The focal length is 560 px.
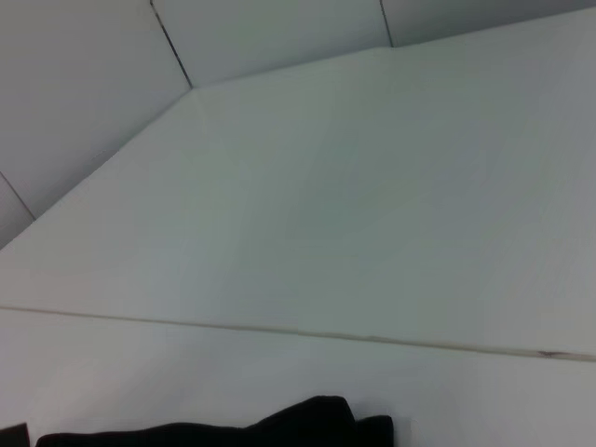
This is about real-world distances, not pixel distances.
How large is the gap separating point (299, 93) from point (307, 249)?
0.42m

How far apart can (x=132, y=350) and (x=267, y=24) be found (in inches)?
25.66

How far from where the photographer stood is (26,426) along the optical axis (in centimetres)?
44.1

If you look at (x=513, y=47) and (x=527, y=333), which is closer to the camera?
(x=527, y=333)

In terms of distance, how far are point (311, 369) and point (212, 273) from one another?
0.18 m

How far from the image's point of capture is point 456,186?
1.670 ft

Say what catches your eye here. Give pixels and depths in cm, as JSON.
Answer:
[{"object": "black shirt", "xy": [280, 427], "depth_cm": 34.8}]

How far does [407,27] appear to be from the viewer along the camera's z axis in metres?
0.87

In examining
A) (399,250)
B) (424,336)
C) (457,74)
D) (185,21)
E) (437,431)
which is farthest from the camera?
(185,21)

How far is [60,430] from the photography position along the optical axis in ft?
1.40

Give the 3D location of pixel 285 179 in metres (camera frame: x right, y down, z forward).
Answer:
(-0.021, -0.052, 0.644)

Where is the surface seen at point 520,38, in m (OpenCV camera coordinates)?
(0.281, -0.242, 0.740)

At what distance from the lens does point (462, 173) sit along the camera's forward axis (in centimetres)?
52.3

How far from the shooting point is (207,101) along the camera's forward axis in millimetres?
1010

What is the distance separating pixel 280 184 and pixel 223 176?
0.11 meters

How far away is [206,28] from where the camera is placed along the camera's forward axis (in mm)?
998

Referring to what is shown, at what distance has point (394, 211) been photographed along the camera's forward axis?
0.51 metres

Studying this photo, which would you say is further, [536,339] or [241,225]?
[241,225]
